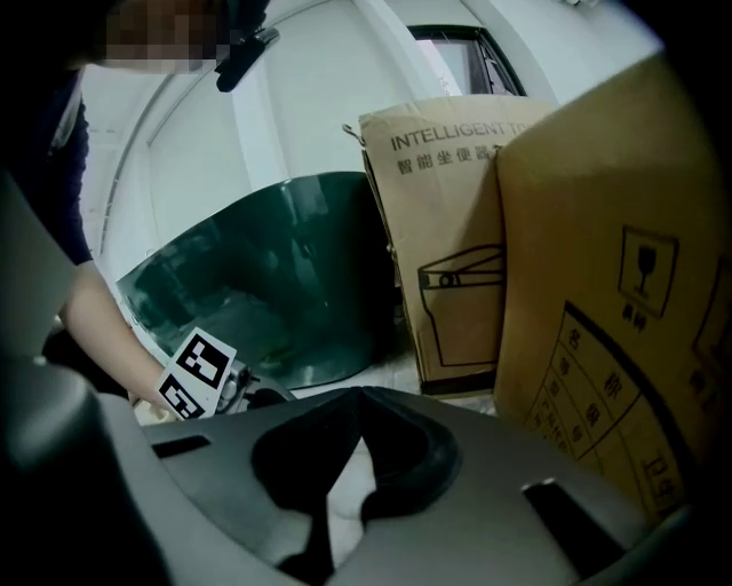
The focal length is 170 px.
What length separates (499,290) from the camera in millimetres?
230

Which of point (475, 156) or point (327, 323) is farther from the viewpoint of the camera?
point (327, 323)

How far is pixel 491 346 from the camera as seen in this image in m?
0.28

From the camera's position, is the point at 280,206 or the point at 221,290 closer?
the point at 280,206

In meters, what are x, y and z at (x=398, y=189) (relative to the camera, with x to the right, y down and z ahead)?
(0.042, -0.140, 0.201)

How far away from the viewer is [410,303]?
277 mm

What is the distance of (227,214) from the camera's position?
250 millimetres

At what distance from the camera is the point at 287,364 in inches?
16.88

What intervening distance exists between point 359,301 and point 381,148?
0.976ft

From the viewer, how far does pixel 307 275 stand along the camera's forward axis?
0.33 meters

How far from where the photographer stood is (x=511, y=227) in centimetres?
16.2

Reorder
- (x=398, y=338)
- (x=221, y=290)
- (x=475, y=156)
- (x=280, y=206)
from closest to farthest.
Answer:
(x=475, y=156)
(x=280, y=206)
(x=221, y=290)
(x=398, y=338)

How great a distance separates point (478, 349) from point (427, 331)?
0.373 feet

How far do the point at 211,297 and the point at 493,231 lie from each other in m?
0.54

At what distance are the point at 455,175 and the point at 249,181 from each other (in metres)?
1.27

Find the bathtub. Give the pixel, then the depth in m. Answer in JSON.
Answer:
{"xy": [264, 286], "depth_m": 0.321}

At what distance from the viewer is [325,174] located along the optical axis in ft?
0.90

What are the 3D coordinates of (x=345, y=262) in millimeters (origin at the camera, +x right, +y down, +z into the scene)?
(-41, -71, 348)
